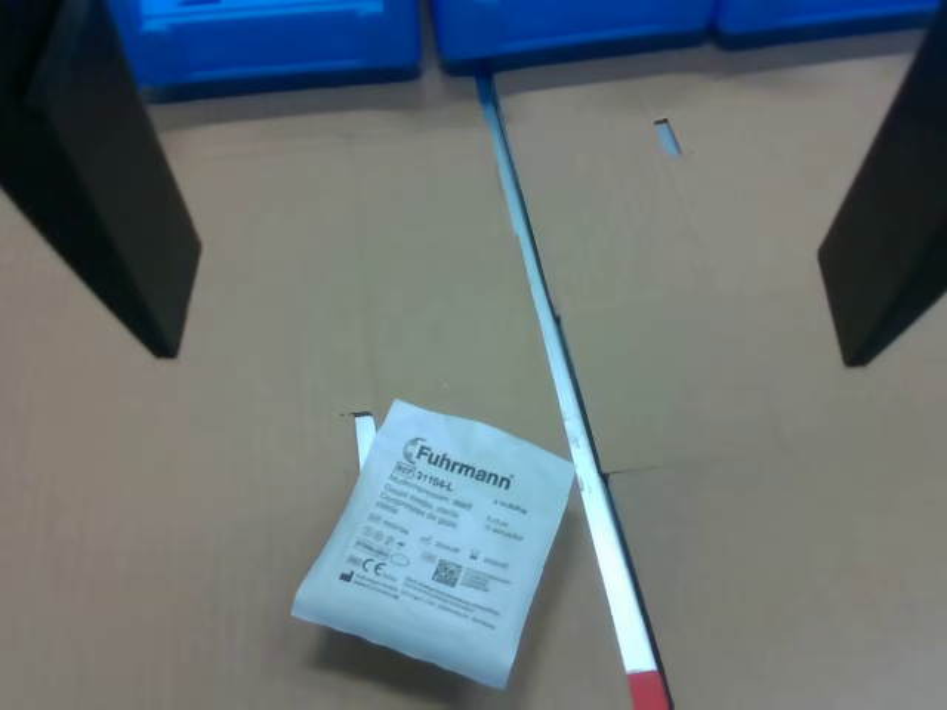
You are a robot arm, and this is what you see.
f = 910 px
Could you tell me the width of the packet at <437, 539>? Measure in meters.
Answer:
Approximately 0.070 meters.
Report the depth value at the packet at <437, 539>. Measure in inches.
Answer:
Maybe 12.3 inches.
